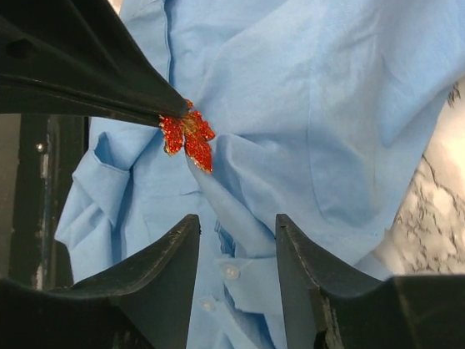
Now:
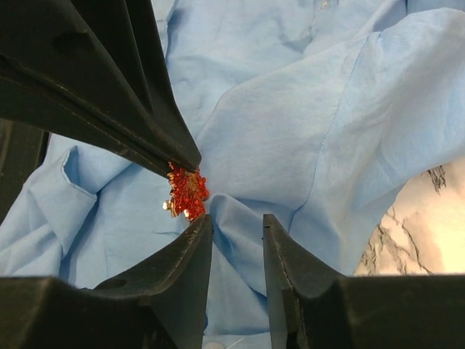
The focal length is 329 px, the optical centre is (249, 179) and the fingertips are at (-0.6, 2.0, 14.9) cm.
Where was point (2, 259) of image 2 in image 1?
[67, 236]
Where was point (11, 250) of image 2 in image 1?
[71, 227]
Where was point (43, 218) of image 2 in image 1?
[89, 197]
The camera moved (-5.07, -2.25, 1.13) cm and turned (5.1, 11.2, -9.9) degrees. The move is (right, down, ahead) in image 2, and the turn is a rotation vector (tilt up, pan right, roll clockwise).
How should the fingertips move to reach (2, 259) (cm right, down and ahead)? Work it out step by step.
Same point in image 1: (67, 236)
Lens distortion: small
Without the rotation = (67, 236) rotated by (-5.1, -11.2, 9.9) degrees = (-44, 234)
Parallax in x = -44 - 2 = -46 px
Pixels from centre = -44 - 249 = -293 px
Depth = (focal length * move right - pixels from centre * move ahead) / parallax = (329 * (-5.07) - (-293) * 1.13) / (-46) = (-1668.03 - (-331.09)) / (-46) = -1336.94 / (-46) = 29.1 cm
Right of the camera: about -22.2 cm
Down from the camera: about 7.2 cm
From the fingertips = (right, down, depth) - fingertips = (-22.2, 7.2, 29.1) - (-0.6, 2.0, 14.9) = (-21.6, 5.2, 14.2) cm
Would closing now pinch that exact spot? no
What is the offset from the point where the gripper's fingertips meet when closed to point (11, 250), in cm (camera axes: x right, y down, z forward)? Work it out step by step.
Same point in image 1: (71, 227)
Lens distortion: small
Without the rotation = (71, 227) rotated by (-5.1, -11.2, 9.9) degrees = (-36, 224)
Parallax in x = -36 - 11 = -47 px
Pixels from centre = -36 - 249 = -285 px
Depth = (focal length * move right - pixels from centre * move ahead) / parallax = (329 * (-5.07) - (-285) * 1.13) / (-47) = (-1668.03 - (-322.05)) / (-47) = -1345.98 / (-47) = 28.6 cm
Right of the camera: about -21.1 cm
Down from the camera: about 6.2 cm
From the fingertips = (right, down, depth) - fingertips = (-21.1, 6.2, 28.6) - (-0.6, 2.0, 14.9) = (-20.5, 4.2, 13.7) cm
Would closing now pinch that exact spot? no
